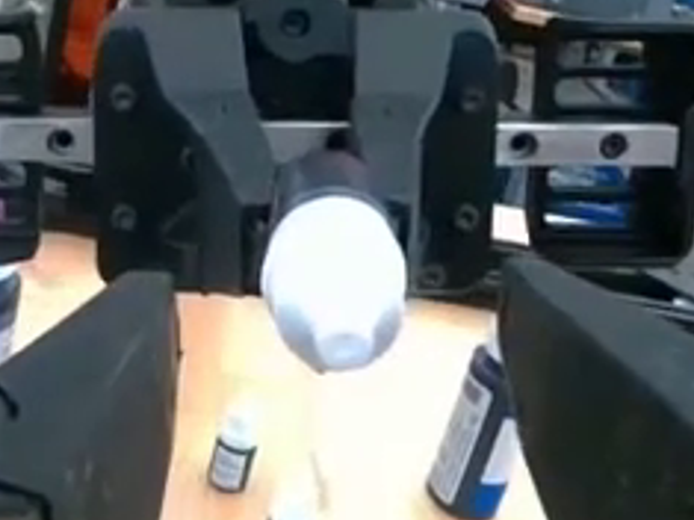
(1) Left or right: which way does the white cap seen at 335,276 travel to reach the tiny bottle seen at 476,450 in this shot?
Solution: right
(2) Moving the small dark food coloring bottle seen at 293,509 horizontally to reach the tiny bottle seen at 476,450: right or left?
Solution: right
(3) Camera-relative depth: does the white cap seen at 335,276 move closer or farther to get to the tiny bottle seen at 476,450?
Solution: farther
(4) If a person carried the small dark food coloring bottle seen at 293,509 to the white cap seen at 335,276, would they be moving it farther from the camera or closer to the camera?
Solution: closer
(5) Relative to the white cap seen at 335,276, is the small dark food coloring bottle seen at 293,509 up or down in the image?
Solution: down
